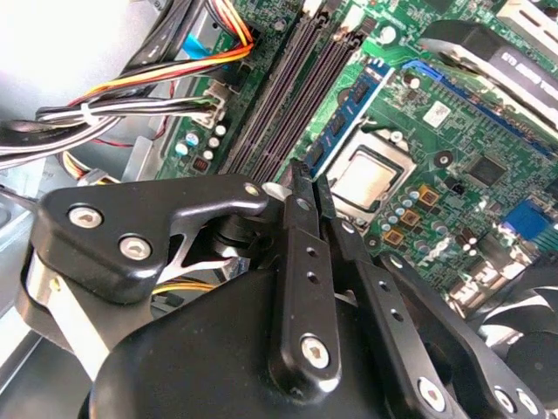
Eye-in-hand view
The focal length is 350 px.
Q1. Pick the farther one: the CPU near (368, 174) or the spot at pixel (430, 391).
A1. The CPU near (368, 174)

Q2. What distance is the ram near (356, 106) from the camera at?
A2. 15 cm

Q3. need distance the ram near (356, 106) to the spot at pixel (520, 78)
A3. 6 cm

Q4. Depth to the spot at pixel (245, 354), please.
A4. 7 cm

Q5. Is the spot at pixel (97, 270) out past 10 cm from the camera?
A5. No

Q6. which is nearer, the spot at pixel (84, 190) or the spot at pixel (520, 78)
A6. The spot at pixel (84, 190)

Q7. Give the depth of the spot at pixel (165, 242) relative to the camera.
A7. 8 cm

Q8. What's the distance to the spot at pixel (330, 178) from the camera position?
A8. 22 cm

